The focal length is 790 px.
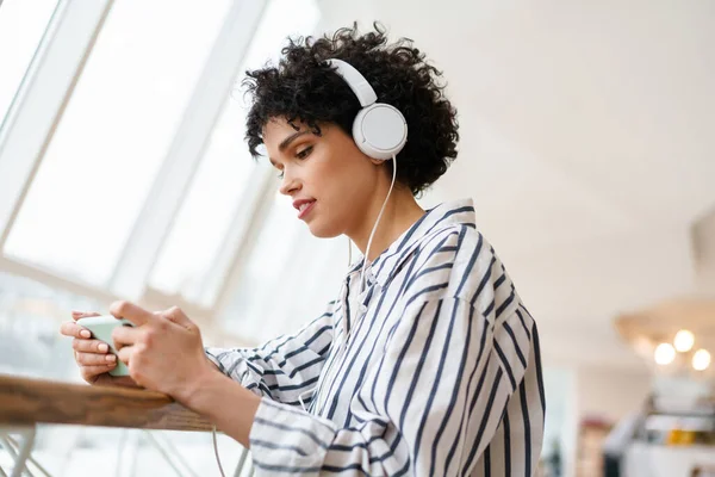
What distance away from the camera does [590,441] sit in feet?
49.0

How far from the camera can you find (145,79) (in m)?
3.72

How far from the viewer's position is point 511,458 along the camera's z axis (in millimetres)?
1083

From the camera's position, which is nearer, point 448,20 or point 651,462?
point 448,20

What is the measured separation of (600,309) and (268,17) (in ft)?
24.8

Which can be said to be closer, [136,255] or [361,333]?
[361,333]

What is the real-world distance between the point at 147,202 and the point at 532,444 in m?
3.36

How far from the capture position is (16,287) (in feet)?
10.6

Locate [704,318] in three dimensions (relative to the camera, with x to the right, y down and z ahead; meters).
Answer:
(4.56, 1.06, 10.41)

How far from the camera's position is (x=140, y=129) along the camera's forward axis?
385 cm

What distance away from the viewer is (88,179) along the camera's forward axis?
3523 mm

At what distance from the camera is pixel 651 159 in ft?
20.8

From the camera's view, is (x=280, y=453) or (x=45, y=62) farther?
(x=45, y=62)

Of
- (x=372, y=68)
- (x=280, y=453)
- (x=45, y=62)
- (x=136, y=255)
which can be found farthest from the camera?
(x=136, y=255)

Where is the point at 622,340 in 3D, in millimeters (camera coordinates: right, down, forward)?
(4213, 1619, 12594)

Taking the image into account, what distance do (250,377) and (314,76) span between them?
516 millimetres

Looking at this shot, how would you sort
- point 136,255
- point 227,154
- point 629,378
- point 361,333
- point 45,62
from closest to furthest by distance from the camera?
point 361,333 → point 45,62 → point 136,255 → point 227,154 → point 629,378

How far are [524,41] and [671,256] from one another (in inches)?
195

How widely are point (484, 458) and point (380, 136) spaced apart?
533 mm

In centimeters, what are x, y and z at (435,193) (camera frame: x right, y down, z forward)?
(72, -41, 736)

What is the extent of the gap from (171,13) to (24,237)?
129 centimetres

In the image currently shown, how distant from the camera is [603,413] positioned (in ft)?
54.2

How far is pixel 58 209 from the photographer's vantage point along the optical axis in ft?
11.1
